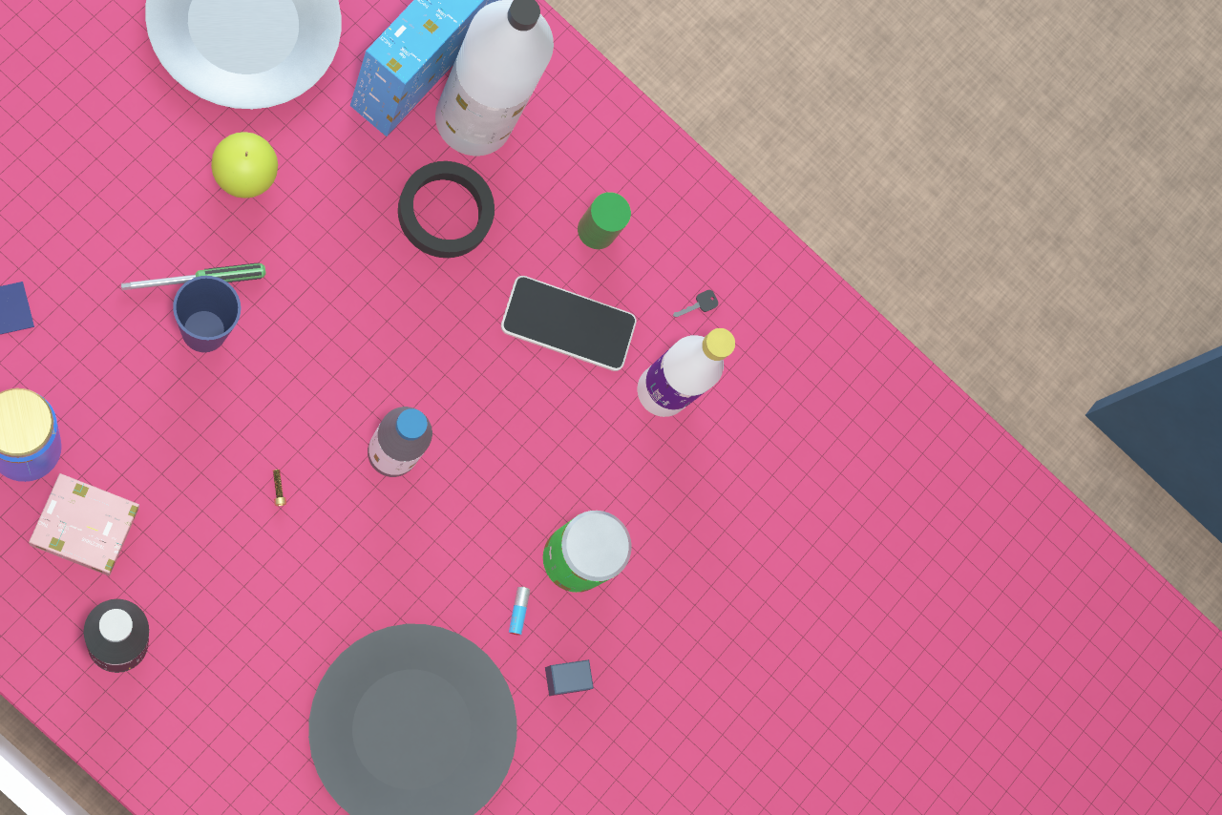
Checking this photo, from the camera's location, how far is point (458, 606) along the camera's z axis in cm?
212.0

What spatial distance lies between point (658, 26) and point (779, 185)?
313mm

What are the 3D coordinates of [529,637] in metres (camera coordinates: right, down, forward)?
(-0.087, 0.246, 2.130)

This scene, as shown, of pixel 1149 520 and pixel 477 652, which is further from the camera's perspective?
pixel 1149 520

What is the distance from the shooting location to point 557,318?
220.1 cm

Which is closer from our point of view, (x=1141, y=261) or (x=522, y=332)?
(x=522, y=332)

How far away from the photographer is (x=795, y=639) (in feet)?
7.21

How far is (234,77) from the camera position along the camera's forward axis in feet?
7.13

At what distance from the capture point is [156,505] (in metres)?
2.07

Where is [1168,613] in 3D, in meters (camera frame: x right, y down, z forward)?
(0.645, 0.238, 2.305)

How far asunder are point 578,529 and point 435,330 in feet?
0.95

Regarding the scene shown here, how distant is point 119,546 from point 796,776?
76.2cm

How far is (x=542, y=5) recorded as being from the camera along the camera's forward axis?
7.484ft

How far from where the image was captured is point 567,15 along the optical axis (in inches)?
121.05

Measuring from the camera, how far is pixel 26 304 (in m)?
2.08

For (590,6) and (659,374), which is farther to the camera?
(590,6)

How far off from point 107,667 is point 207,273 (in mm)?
430

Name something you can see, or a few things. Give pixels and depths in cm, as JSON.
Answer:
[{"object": "bottle", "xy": [399, 441], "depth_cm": 200.3}]
